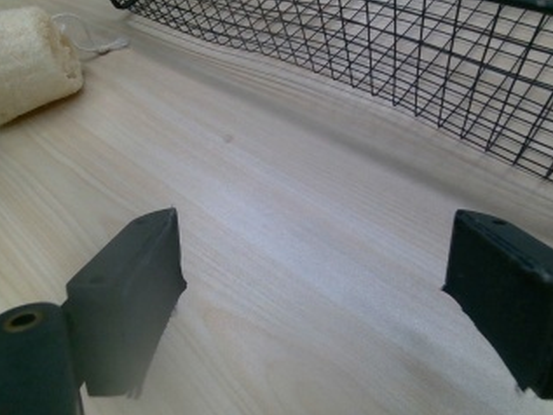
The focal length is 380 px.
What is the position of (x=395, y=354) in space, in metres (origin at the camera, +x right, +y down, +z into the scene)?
(0.044, 0.055, 0.141)

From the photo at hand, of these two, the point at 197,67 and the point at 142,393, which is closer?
the point at 142,393

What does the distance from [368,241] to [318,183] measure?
0.130ft

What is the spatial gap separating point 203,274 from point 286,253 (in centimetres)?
4.1

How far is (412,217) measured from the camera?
6.59 inches

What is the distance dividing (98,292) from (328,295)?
0.110 meters

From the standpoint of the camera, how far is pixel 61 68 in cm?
25.7

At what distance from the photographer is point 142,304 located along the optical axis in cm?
7.4

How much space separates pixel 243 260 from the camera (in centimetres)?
17.6

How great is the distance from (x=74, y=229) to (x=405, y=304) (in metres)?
0.176

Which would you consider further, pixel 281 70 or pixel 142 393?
pixel 281 70

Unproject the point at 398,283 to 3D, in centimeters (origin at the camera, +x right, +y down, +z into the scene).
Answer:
(5.0, 3.1, 15.4)

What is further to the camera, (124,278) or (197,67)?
(197,67)

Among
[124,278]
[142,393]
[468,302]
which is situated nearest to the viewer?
[124,278]

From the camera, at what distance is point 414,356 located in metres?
0.139

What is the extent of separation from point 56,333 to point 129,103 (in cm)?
22.8

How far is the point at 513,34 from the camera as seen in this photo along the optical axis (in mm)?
208

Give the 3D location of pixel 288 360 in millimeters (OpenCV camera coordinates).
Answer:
(5, 60, 149)

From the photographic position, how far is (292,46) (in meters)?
0.249

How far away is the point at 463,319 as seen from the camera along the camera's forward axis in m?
0.141

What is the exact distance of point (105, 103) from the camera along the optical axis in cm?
26.4

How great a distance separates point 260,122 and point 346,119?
0.049 m

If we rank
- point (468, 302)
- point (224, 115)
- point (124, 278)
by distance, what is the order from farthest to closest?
point (224, 115)
point (468, 302)
point (124, 278)
